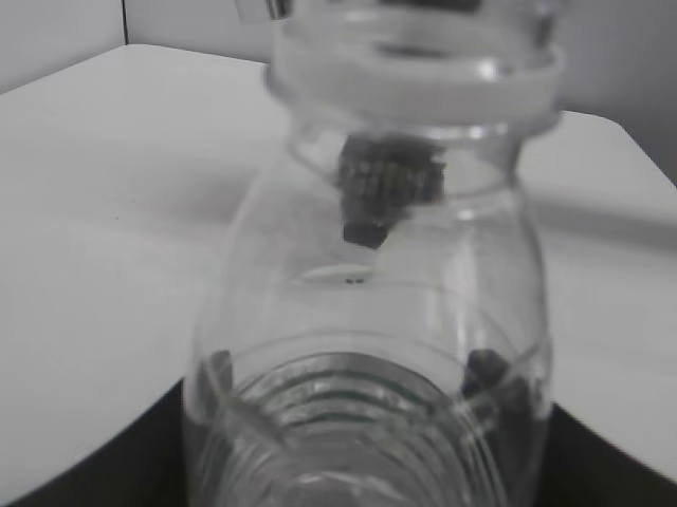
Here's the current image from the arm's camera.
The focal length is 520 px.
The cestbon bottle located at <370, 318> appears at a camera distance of 26 cm.
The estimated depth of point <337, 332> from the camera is 24 cm.
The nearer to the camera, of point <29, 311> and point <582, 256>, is point <29, 311>.
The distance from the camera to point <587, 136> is 54 cm.
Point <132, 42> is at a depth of 67 cm.
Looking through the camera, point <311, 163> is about 40 cm away.
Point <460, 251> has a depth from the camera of 32 cm.
